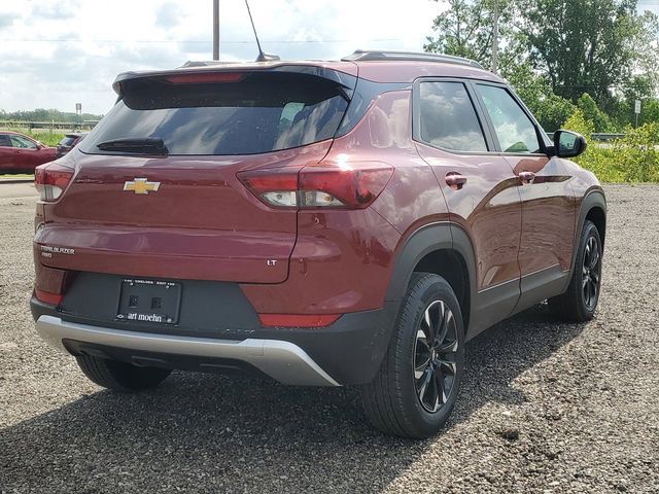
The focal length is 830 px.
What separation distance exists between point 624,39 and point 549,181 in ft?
225

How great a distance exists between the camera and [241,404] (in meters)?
4.36

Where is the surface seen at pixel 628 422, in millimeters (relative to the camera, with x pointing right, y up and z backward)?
(1464, -859, -4074)

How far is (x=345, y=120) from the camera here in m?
3.56

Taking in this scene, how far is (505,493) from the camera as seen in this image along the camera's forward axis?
3.31 meters

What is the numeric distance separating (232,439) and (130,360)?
64 cm

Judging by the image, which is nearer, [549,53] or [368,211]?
[368,211]

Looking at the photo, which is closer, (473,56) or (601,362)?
(601,362)

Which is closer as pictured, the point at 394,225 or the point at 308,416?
the point at 394,225

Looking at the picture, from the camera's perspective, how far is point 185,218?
342 centimetres

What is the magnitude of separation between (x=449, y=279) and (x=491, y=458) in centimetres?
100

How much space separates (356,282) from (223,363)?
63cm

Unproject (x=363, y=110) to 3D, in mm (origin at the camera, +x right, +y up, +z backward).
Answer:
(152, 600, -3662)

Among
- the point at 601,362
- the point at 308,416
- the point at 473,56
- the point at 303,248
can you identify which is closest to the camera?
the point at 303,248

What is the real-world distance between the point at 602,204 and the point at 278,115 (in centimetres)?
361

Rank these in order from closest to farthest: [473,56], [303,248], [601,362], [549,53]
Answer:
1. [303,248]
2. [601,362]
3. [473,56]
4. [549,53]

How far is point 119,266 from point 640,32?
71846 mm

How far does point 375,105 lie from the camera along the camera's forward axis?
12.3 ft

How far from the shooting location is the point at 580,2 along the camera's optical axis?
67750mm

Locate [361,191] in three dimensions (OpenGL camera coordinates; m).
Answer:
(0.13, 0.22, -3.37)

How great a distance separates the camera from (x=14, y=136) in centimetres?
2575

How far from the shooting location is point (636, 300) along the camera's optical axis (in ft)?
23.1

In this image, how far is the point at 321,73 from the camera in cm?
357
